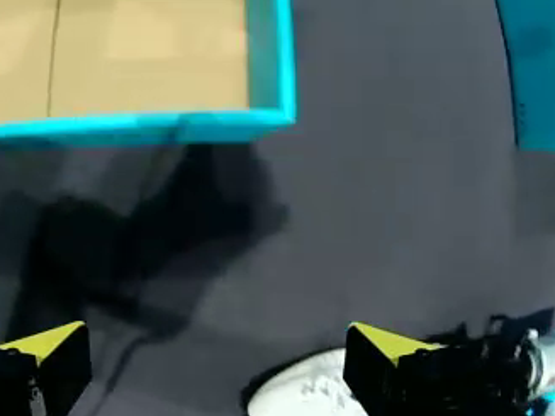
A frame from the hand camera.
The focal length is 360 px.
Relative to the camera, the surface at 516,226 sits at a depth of 48 cm.
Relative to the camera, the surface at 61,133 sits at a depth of 21 cm.
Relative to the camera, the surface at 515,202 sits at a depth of 47 cm.
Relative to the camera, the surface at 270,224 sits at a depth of 38 cm.
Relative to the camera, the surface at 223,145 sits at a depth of 36 cm.
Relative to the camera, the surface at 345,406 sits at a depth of 35 cm.
